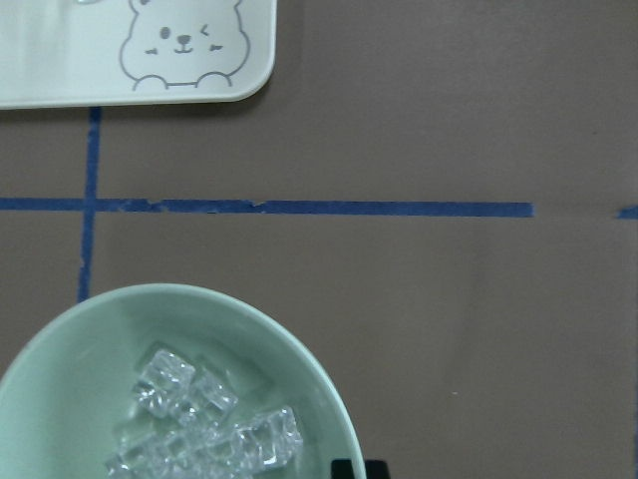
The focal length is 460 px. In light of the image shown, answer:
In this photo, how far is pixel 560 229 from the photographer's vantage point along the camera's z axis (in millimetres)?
310

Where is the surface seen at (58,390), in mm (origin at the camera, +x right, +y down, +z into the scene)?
(-107, 62, 188)

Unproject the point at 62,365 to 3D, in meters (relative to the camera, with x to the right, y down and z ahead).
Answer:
(-0.105, 0.052, 0.187)

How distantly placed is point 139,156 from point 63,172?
0.064 m

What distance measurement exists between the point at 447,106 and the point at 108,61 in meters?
0.262

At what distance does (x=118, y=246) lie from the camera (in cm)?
35.3

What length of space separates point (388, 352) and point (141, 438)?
17.4cm

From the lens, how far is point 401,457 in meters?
0.315

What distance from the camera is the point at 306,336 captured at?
329 mm

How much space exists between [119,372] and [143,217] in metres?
0.178

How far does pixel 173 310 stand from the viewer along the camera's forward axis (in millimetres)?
192

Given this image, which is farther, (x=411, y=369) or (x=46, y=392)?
(x=411, y=369)

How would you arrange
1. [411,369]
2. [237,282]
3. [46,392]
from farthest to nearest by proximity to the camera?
[237,282] > [411,369] > [46,392]

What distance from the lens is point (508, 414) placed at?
1.007ft

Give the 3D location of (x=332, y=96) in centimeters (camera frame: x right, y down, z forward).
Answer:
(0.9, -10.4, 33.8)

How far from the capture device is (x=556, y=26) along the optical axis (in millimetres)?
319

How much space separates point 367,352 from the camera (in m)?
0.322

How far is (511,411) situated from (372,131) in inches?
8.43

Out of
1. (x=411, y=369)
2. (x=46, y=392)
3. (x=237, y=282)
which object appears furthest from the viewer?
(x=237, y=282)

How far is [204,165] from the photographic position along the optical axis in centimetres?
34.7

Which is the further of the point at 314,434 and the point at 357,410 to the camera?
the point at 357,410

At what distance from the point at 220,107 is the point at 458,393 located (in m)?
0.267
